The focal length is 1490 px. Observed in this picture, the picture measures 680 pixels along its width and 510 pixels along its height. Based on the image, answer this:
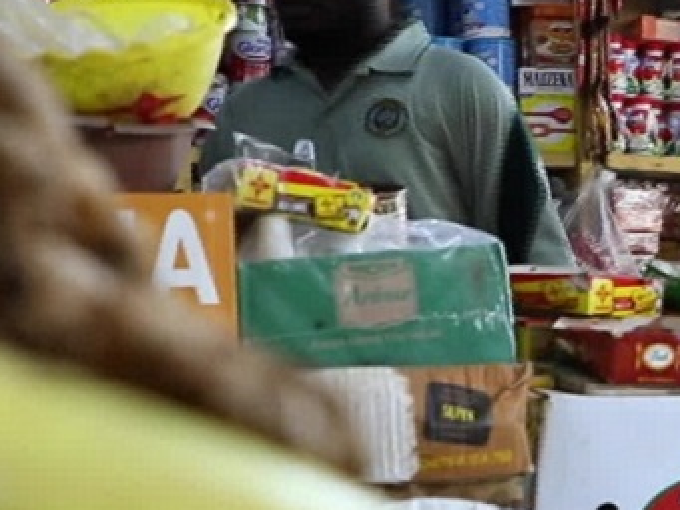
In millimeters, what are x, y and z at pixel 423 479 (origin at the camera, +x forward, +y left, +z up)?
(1315, -74, -199)

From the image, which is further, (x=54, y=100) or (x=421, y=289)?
(x=421, y=289)

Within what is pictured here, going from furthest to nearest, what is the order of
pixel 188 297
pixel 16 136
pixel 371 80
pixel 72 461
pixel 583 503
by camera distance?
pixel 371 80, pixel 583 503, pixel 188 297, pixel 16 136, pixel 72 461

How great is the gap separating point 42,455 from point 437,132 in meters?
2.02

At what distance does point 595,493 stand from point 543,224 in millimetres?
721

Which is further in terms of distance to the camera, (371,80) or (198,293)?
(371,80)

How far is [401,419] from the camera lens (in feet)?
4.24

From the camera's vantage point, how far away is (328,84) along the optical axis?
2293mm

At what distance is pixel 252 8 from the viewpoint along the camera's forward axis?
305 cm

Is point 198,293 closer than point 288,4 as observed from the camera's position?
Yes

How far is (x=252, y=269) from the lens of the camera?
1.33 metres

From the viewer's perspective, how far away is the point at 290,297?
4.38 ft

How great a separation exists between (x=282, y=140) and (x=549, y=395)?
862mm

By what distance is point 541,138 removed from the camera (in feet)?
10.1

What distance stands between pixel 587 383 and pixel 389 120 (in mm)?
724

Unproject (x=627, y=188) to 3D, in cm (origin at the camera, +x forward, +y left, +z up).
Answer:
(308, -59, 14)

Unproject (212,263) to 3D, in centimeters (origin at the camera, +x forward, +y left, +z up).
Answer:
(121, 10, -1)

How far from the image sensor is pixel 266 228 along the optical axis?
1.35m

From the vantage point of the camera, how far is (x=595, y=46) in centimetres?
297

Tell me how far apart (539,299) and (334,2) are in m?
0.68

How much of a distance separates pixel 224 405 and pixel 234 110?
2.07 meters

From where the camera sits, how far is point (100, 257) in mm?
337

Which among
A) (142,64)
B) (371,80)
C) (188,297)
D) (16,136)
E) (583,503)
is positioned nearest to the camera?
(16,136)
